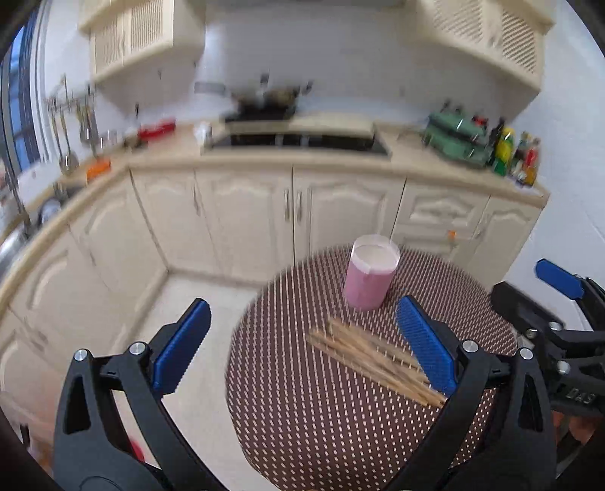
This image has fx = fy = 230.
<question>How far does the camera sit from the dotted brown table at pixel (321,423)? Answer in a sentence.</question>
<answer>The depth of the dotted brown table at pixel (321,423) is 0.224 m.</answer>
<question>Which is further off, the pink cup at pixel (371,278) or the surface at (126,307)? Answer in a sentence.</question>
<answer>As for the pink cup at pixel (371,278) and the surface at (126,307), the farther away is the surface at (126,307).</answer>
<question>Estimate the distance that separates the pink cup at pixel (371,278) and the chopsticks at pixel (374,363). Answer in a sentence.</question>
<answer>From the pink cup at pixel (371,278) to the chopsticks at pixel (374,363) it is 0.129 m.</answer>
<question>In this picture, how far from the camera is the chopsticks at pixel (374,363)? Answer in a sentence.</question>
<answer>The z-distance from the camera to the chopsticks at pixel (374,363) is 0.290 m.</answer>
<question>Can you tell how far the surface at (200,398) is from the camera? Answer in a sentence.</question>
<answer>The camera sees the surface at (200,398) at a depth of 0.747 m.</answer>
